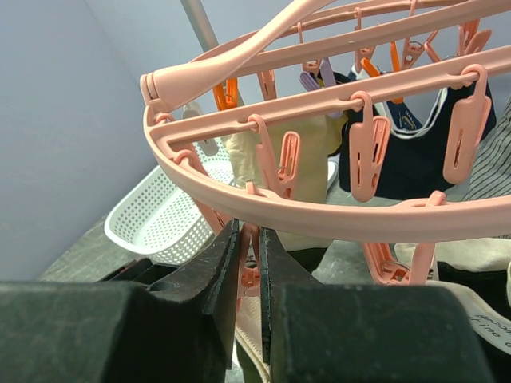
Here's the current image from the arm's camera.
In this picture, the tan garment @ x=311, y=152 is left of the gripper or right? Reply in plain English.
To line up with the tan garment @ x=311, y=152, the gripper must shift right.
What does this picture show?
A dark gripper is close to a peach-coloured plastic hanging dryer with clips, with garments and a white basket behind it.
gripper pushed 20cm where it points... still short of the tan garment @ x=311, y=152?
no
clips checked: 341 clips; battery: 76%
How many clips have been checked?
341 clips
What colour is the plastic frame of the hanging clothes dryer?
Peach pink
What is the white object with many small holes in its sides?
A plastic basket
